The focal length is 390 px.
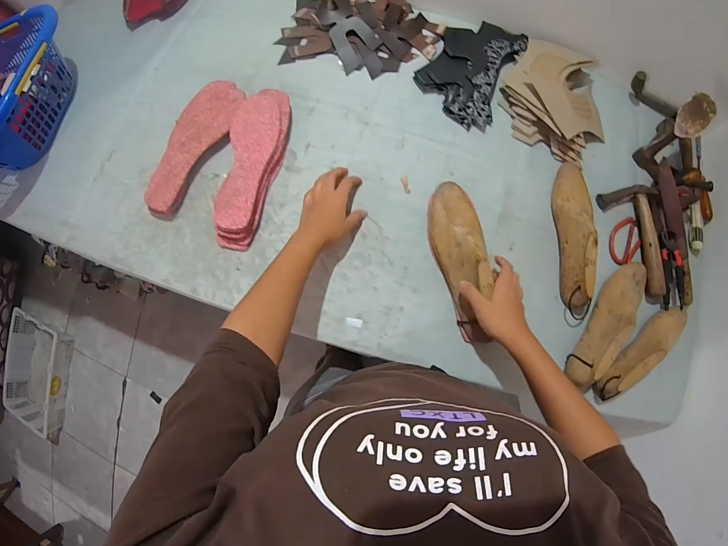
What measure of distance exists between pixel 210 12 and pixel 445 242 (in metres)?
0.740

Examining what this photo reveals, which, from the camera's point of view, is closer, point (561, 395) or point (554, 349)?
point (561, 395)

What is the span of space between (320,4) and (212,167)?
38.9 cm

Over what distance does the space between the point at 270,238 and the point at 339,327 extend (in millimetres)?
174

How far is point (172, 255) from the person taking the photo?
0.577 m

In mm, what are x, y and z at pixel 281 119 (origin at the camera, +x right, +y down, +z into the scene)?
(-138, -252, 588)

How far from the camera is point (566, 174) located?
1.894ft

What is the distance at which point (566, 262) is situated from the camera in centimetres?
54.8

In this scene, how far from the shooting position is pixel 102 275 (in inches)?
43.82

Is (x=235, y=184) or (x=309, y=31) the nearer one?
(x=235, y=184)

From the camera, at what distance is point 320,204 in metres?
0.542

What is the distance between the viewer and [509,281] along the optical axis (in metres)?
0.490

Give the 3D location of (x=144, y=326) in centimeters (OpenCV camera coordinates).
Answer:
(-84.4, 19.3, 129.4)

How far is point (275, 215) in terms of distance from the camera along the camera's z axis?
594 millimetres

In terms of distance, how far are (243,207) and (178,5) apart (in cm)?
60.3

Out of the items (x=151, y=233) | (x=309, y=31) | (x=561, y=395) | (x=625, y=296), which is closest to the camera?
(x=561, y=395)

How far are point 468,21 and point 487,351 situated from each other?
0.643 m

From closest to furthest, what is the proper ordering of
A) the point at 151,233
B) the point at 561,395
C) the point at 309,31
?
the point at 561,395, the point at 151,233, the point at 309,31

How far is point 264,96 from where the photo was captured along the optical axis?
59.6 cm

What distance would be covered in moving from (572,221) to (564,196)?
50 millimetres

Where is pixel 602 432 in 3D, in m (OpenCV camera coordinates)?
(0.262, 0.176, 0.339)

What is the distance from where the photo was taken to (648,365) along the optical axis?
481mm

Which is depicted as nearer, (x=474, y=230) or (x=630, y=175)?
(x=474, y=230)
